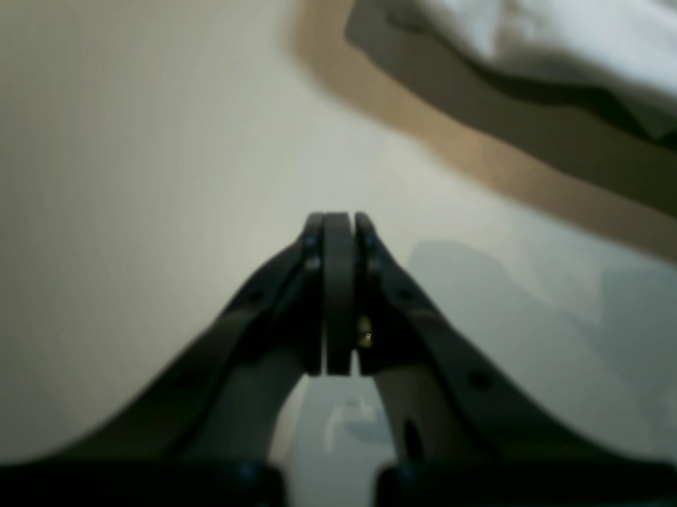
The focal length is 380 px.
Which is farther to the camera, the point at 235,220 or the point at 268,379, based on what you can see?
the point at 235,220

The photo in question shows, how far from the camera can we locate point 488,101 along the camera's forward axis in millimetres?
162

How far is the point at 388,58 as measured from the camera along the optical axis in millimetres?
174

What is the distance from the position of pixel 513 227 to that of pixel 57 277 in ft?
0.796

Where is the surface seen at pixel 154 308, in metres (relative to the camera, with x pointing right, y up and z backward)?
(-0.097, -0.029, -0.200)

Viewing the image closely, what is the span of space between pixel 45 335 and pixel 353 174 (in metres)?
0.200

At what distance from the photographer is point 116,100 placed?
8.39 inches

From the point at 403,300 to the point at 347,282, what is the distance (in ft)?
0.057

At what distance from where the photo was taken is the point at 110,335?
20.7 cm

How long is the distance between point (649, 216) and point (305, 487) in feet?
0.602

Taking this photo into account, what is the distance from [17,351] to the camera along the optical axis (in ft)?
0.731

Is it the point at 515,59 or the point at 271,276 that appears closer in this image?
the point at 271,276

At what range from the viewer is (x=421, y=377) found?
7.1 centimetres

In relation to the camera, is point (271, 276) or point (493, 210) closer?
point (271, 276)

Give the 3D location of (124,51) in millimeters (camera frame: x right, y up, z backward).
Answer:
(-120, 114, -213)

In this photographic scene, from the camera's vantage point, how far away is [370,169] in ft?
0.573

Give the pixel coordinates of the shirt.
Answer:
(617, 55)

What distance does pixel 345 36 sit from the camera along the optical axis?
0.591 feet
